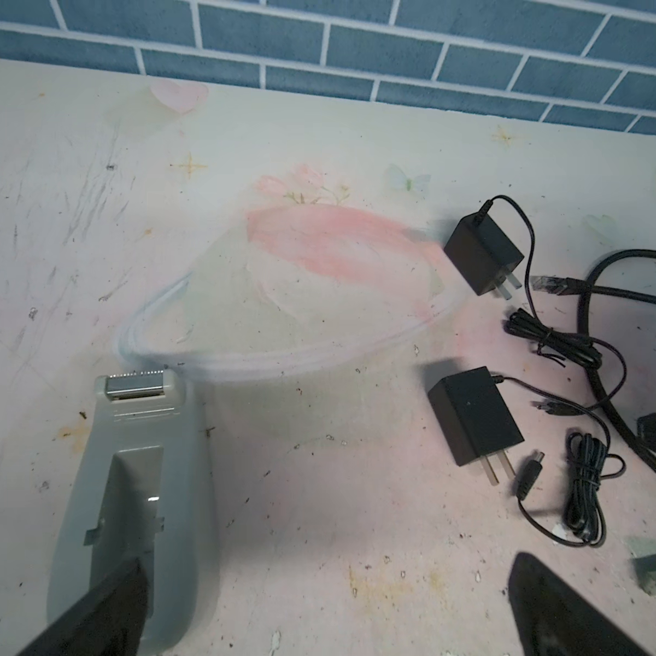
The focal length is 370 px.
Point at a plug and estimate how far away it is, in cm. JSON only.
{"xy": [479, 429], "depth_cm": 21.7}
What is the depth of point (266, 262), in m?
0.280
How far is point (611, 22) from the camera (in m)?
0.375
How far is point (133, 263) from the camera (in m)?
0.263
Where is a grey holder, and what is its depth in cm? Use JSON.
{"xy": [140, 509], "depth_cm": 17.1}
